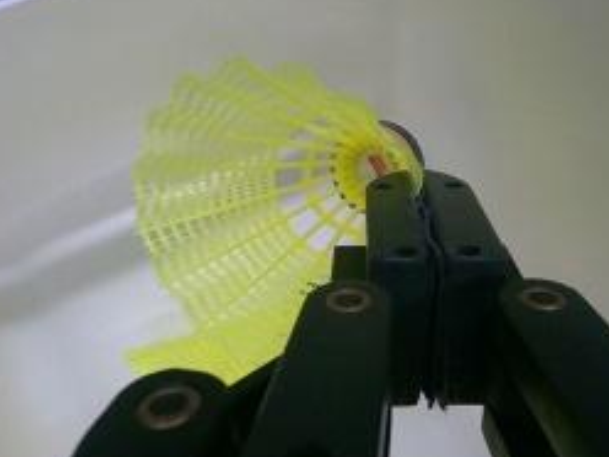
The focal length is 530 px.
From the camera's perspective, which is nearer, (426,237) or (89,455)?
(89,455)

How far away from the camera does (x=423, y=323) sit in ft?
0.280

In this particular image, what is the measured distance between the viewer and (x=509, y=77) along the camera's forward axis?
0.753ft

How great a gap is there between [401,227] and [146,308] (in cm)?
14.1

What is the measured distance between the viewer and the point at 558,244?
8.54 inches

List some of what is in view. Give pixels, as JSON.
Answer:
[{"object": "shuttlecock", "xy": [249, 207]}]

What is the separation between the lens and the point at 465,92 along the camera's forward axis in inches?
8.97

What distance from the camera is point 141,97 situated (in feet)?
0.628

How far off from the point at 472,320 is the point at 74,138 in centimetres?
16.2

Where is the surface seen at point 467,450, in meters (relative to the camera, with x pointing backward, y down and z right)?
(-0.200, 0.087, 0.064)

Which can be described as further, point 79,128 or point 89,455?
point 79,128

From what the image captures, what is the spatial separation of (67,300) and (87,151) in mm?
56

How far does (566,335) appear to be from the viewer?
0.066 meters

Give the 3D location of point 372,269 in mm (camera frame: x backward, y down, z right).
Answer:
(-85, 7, 11)

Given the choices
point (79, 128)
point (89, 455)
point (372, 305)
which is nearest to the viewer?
point (89, 455)

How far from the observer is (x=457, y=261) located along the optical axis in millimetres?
82

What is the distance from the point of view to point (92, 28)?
155mm

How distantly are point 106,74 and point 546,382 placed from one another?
0.160 meters
